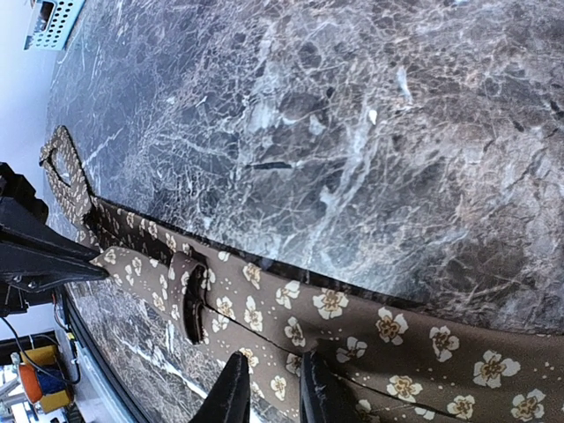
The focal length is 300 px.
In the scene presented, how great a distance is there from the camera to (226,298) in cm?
12.1

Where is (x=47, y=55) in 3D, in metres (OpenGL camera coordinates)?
(-0.538, 0.371, -0.510)

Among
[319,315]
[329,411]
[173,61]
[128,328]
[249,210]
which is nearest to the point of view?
[329,411]

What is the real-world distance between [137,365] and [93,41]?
1.113 ft

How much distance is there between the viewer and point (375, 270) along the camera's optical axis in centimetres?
8.1

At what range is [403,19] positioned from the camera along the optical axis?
0.07 metres

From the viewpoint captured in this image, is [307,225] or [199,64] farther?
[199,64]

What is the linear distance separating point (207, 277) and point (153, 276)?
34mm

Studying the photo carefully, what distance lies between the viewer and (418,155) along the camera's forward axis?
7.1cm

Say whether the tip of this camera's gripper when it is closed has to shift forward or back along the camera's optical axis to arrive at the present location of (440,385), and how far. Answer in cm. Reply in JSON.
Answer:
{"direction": "back", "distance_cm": 2.9}

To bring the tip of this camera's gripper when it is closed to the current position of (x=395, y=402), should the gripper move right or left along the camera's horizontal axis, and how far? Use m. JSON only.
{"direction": "right", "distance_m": 0.036}

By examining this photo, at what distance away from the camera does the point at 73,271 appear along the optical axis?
15.5cm

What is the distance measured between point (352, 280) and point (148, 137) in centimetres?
14.1

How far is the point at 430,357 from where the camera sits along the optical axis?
0.07 m

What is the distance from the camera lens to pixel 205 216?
0.13m

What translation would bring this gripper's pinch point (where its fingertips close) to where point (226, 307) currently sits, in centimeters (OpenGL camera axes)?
(-2.0, 1.2, -2.7)

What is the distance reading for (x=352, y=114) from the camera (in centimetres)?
8.3

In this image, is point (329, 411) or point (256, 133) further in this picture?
point (256, 133)

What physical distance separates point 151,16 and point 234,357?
21.0 centimetres

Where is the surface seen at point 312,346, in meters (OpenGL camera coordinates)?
(0.013, -0.044, -0.093)

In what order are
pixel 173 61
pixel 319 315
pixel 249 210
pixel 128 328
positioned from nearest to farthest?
pixel 319 315, pixel 249 210, pixel 173 61, pixel 128 328

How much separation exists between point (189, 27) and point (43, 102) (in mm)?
650

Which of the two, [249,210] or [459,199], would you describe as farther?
[249,210]

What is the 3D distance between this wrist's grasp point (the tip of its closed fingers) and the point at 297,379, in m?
0.01

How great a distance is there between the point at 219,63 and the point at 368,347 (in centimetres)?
12.4

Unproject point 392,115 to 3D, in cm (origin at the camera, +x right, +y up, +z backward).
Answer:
(3.2, 2.6, -7.5)

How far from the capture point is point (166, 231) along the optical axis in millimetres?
148
